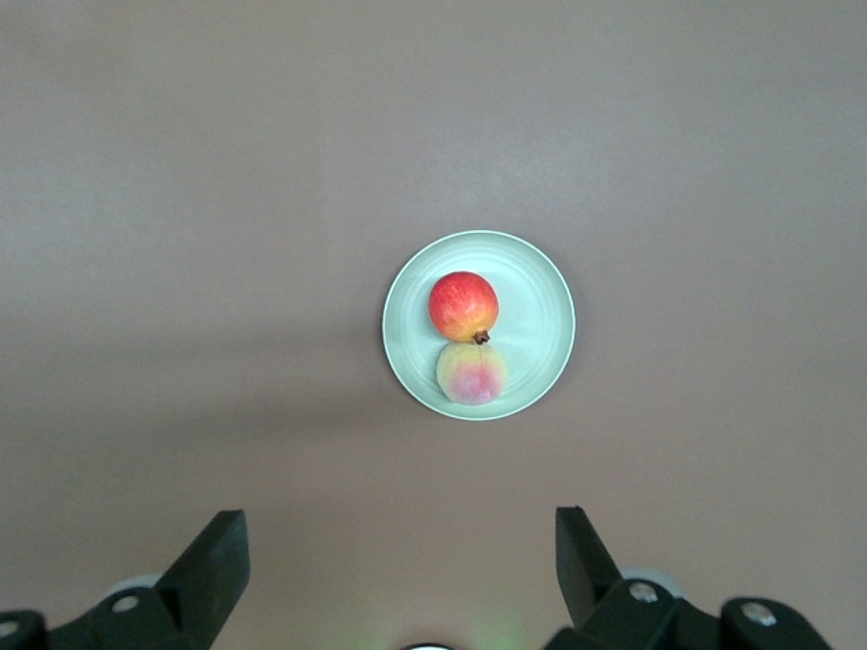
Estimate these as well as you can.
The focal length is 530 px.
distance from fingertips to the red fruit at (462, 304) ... 40 cm
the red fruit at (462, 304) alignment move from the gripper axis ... 4 cm to the right, 4 cm up
